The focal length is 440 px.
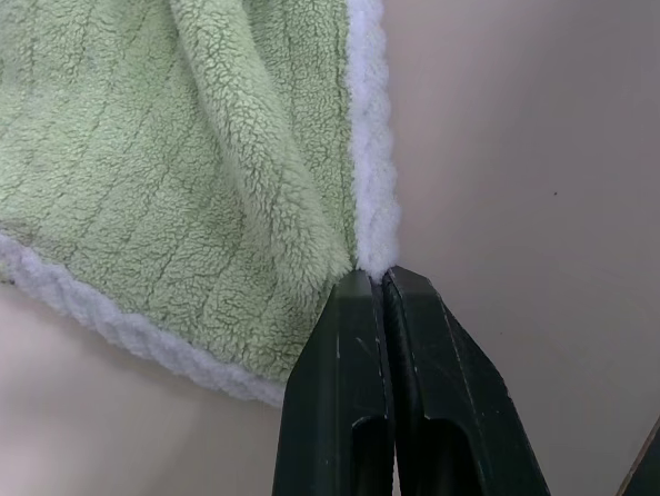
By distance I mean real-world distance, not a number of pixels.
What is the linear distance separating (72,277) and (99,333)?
0.014 meters

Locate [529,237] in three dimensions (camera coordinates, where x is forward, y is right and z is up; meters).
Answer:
(0.093, 0.043, 0.002)

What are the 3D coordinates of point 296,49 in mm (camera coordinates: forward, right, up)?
(101, -8, 46)

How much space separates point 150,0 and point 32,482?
0.118 m

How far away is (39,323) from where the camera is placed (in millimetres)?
101

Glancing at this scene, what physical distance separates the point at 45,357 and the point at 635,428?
0.127 m

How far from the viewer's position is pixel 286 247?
0.089 meters

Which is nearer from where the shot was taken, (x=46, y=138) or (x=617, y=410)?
(x=617, y=410)

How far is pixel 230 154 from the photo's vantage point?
94mm

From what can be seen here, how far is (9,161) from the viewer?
0.356 feet

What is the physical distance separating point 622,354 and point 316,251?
65 mm

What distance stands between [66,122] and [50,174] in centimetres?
1.4

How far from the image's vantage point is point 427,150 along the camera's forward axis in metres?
0.096

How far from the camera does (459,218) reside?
0.093 m

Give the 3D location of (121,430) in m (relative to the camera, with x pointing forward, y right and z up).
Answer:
(0.095, -0.045, -0.040)

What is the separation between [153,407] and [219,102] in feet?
0.220

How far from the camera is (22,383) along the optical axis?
0.101m

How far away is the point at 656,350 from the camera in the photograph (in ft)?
0.282

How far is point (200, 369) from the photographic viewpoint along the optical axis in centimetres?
9.2
